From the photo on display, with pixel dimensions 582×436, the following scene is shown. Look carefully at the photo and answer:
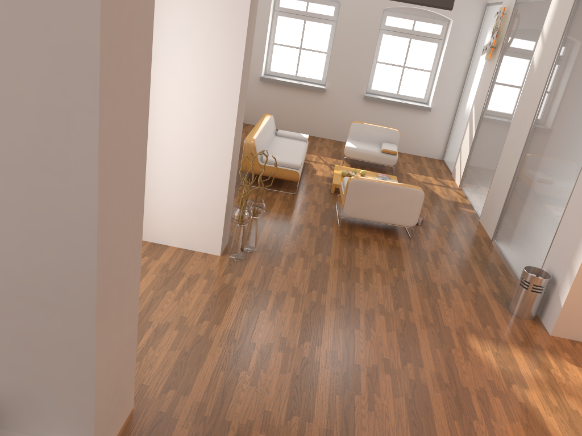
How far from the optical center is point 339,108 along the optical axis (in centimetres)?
1018

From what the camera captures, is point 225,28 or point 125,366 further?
point 225,28

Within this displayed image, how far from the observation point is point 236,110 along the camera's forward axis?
443cm

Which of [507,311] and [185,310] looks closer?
[185,310]

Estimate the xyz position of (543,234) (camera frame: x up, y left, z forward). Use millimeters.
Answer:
(-166, -2585, 5168)

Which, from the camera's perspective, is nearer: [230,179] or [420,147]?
[230,179]

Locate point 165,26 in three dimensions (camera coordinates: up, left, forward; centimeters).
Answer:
(161, 105, 424)

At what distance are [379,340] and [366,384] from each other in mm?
578

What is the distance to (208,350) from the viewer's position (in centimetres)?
363

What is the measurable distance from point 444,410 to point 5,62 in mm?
3239

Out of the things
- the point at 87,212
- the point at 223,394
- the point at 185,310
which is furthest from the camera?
the point at 185,310

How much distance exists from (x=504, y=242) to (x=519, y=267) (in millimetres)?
619

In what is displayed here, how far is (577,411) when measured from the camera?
366 centimetres

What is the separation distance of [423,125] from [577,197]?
5.77 metres

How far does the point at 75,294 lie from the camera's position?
2.17 metres

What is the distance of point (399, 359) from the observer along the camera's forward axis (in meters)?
3.89

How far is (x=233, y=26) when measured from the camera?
4.18 meters

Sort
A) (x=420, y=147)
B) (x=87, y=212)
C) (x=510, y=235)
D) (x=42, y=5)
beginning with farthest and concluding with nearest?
(x=420, y=147)
(x=510, y=235)
(x=87, y=212)
(x=42, y=5)

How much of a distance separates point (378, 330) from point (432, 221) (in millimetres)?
3032

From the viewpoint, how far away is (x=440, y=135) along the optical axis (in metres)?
10.1

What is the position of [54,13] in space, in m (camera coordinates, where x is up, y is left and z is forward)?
(0.71, 0.82, 1.75)

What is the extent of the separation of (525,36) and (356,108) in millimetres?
3798

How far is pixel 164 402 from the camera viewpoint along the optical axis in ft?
10.2
